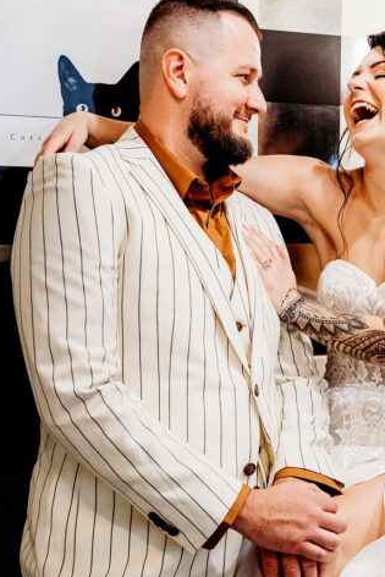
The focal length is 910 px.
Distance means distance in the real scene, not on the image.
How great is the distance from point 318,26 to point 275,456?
0.95 meters

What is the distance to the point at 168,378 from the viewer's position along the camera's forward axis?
4.82 feet

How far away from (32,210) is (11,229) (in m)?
0.35

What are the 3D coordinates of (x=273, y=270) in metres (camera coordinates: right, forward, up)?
(0.16, 1.75, 0.03)

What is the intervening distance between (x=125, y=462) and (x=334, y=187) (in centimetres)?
82

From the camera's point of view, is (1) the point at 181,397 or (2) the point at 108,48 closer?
(1) the point at 181,397

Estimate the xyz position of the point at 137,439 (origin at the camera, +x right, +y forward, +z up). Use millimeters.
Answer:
(-82, 1375, -228)

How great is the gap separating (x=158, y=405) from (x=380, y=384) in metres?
0.49

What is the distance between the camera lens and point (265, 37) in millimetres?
1932

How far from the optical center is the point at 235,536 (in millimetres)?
1469

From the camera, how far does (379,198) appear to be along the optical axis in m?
1.85

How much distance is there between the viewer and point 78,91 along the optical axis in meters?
1.80

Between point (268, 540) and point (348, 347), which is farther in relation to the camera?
point (348, 347)

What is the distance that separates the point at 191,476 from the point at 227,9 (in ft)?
2.75

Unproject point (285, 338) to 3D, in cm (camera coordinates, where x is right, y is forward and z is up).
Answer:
(18, 176, -10)

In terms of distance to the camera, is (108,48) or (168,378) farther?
(108,48)

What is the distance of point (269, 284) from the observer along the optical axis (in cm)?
173

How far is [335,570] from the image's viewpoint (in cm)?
143

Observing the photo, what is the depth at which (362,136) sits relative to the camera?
1830mm

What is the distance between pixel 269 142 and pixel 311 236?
0.22 meters

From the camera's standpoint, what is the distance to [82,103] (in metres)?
1.80
